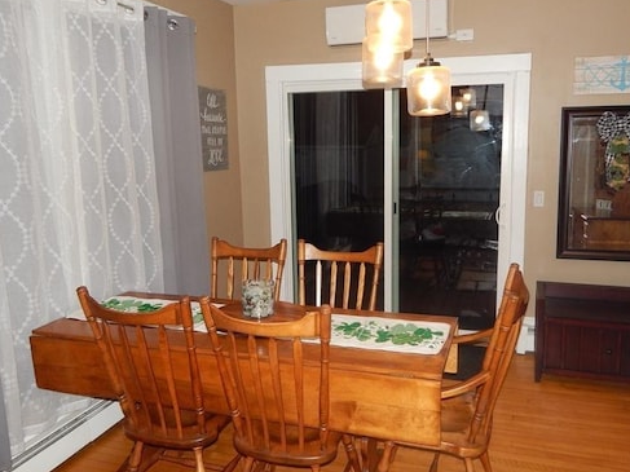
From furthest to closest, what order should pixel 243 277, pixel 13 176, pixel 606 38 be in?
pixel 606 38 → pixel 243 277 → pixel 13 176

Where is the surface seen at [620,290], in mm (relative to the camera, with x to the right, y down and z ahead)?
(1953, 348, 3393)

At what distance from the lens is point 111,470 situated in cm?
259

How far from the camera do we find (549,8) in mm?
3334

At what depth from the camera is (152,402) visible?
2069 millimetres

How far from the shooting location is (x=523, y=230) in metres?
3.61

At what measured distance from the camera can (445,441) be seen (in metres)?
1.91

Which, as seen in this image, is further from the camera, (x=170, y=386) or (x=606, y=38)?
(x=606, y=38)

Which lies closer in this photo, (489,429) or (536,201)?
(489,429)

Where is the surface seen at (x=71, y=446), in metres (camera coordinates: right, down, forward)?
(-1.15, 1.00, 2.67)

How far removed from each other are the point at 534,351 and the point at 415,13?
227 centimetres

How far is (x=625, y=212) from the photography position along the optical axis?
133 inches

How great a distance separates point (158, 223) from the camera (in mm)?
3053

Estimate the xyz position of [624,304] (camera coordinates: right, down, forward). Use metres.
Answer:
(1.96, 0.44, 3.37)

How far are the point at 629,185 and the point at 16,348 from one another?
138 inches

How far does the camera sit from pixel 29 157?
2.31 m

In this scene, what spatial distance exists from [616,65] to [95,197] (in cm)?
311

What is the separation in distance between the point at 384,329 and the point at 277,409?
0.57m

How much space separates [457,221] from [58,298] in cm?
262

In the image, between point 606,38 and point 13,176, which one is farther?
point 606,38

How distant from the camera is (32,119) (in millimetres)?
2324

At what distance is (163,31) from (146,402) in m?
1.98

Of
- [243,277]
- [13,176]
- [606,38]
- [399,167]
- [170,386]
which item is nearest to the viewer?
[170,386]
